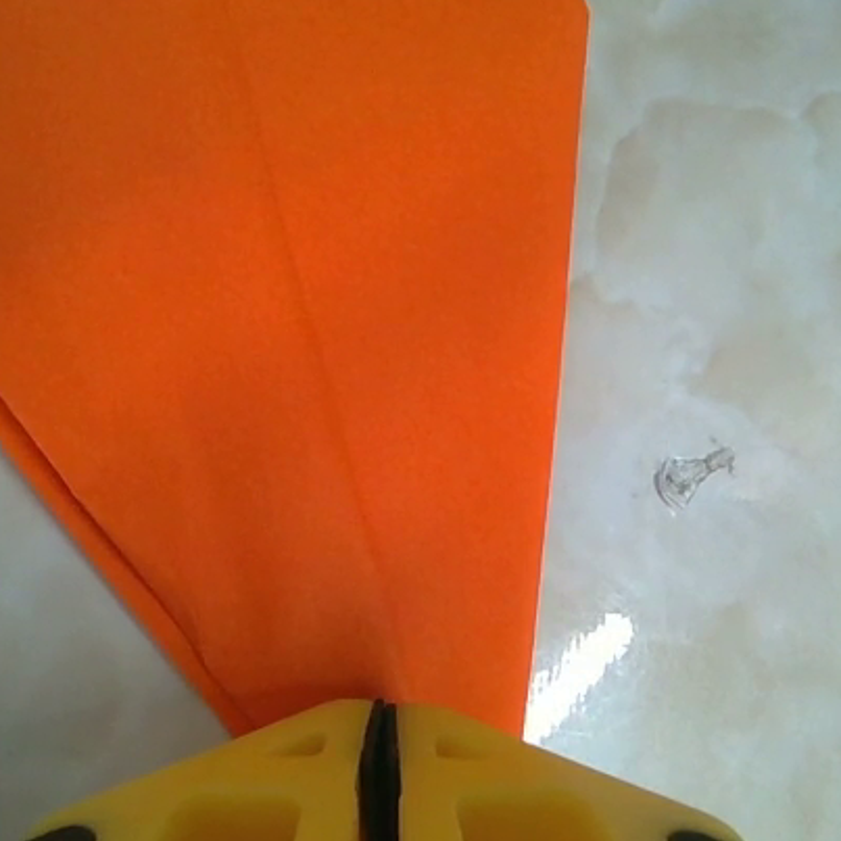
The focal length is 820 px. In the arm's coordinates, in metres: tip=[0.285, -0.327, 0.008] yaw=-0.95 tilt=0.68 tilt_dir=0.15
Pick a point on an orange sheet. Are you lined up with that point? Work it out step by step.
Orange sheet: pixel (226, 199)
Spot straight below the gripper: (375, 744)
Error right in the image: about -0.020 m
Error up in the image: about 0.063 m
Image right, in the arm's axes = (cos(yaw), sin(yaw)) = (cos(-0.95), sin(-0.95)) = (0.582, -0.813)
Image up, in the arm's axes = (-sin(yaw), cos(yaw)) = (0.813, 0.582)
Move = error right * image right + error up * image up = -0.020 * (0.582, -0.813) + 0.063 * (0.813, 0.582) = (0.040, 0.053) m
Goal = tip + move = (0.285, -0.327) + (0.040, 0.053) = (0.325, -0.274) m
Length of the move = sqrt(0.040^2 + 0.053^2) = 0.066 m
Lined up (within 0.02 m)? 0.066 >= 0.02, so no
